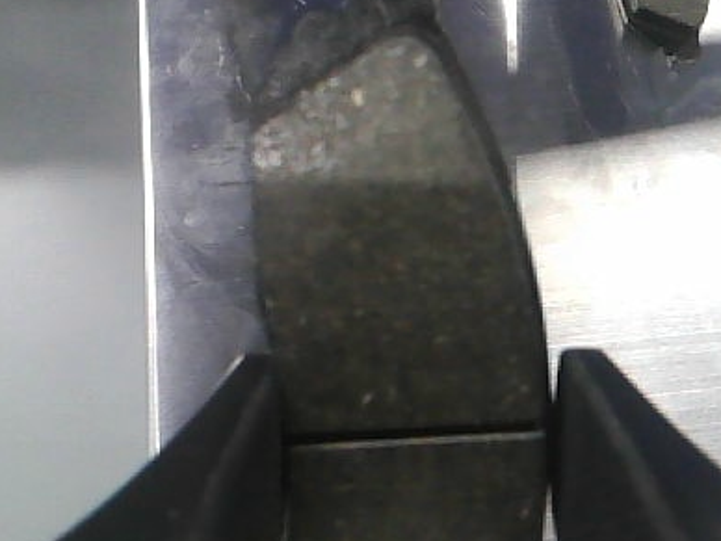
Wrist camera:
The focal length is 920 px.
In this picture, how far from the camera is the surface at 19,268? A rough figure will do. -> 1.12 meters
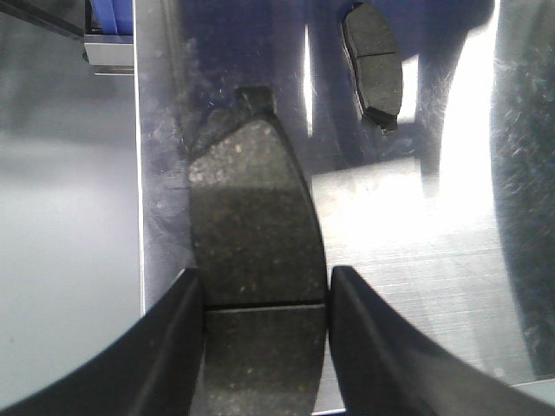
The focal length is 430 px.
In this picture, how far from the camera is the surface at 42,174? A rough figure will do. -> 1.12 meters
